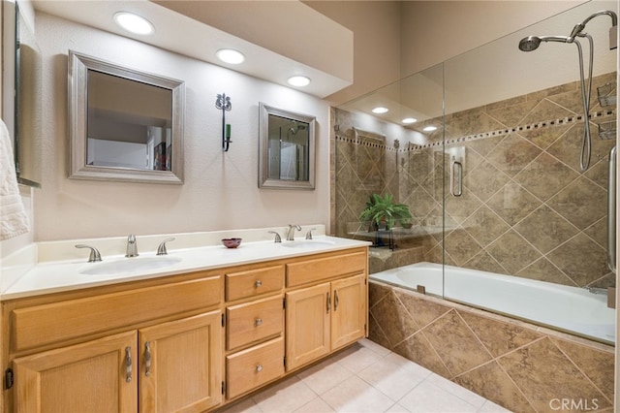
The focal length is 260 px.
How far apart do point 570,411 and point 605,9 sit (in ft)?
7.84

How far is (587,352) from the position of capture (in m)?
1.23

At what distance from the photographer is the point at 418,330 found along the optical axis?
186cm

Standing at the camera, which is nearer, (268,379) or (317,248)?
(268,379)

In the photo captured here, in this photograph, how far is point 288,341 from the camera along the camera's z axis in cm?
154

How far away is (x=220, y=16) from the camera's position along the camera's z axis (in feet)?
4.83

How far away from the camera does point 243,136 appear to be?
1.96 m

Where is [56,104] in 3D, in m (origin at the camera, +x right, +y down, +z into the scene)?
(-1.32, -0.53, 1.36)

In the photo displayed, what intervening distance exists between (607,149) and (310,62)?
217 centimetres

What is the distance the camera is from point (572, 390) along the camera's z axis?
1.26 meters

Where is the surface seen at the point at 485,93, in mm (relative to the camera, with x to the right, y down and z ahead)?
(1636, -1050, 2424)

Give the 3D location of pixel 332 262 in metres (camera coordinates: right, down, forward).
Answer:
(0.16, 0.38, 1.78)

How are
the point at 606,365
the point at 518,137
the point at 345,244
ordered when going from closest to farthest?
the point at 606,365
the point at 345,244
the point at 518,137

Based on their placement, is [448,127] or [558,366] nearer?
[558,366]

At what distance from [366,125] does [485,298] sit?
1.88 m

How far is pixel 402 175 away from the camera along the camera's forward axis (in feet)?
8.88

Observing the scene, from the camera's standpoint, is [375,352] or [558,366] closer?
[558,366]

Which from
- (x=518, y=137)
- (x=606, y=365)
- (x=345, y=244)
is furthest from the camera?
(x=518, y=137)

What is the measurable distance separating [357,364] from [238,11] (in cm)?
241

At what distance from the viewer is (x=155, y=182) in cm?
160

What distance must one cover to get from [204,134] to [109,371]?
4.54ft

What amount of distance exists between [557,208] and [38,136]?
3.38 m

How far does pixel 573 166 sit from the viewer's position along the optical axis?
1978mm
